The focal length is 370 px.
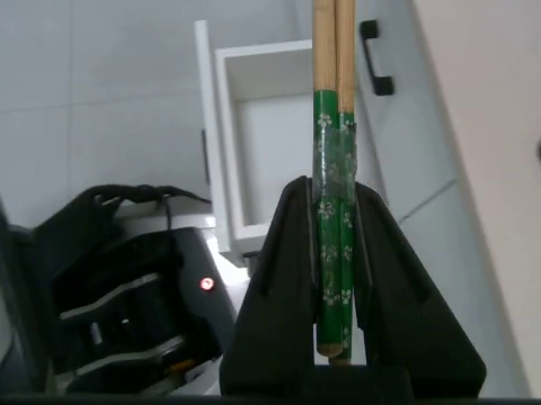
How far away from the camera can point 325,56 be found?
11.5 centimetres

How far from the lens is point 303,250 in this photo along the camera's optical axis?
0.098m

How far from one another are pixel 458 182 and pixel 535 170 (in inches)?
2.56

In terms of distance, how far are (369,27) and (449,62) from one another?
0.594ft

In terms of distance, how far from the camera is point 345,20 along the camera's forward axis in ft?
0.383

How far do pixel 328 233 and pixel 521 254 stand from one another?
0.769ft

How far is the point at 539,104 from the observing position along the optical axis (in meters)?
0.297

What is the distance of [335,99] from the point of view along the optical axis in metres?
0.114

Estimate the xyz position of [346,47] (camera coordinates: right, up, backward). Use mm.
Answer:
(25, 50, -117)

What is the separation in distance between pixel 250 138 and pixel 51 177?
2.504ft

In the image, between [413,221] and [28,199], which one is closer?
[413,221]

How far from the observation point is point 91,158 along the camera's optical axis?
1.181 metres

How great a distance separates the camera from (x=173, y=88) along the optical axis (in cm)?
121.9

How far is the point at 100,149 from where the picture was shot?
1.186m

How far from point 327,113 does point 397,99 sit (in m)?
0.340

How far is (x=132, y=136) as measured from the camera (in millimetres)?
1187

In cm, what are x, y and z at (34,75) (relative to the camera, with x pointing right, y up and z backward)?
(-77.0, 41.7, -127.5)

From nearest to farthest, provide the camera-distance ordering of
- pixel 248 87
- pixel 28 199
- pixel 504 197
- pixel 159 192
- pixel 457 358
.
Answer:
pixel 457 358 → pixel 504 197 → pixel 248 87 → pixel 159 192 → pixel 28 199

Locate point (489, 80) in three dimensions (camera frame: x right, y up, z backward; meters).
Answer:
(0.188, 0.105, -0.301)

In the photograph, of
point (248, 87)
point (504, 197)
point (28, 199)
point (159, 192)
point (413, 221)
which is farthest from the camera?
point (28, 199)

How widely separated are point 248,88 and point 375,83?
1.093 feet

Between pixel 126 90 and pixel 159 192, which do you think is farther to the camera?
pixel 126 90

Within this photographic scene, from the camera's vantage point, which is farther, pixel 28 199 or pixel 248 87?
pixel 28 199
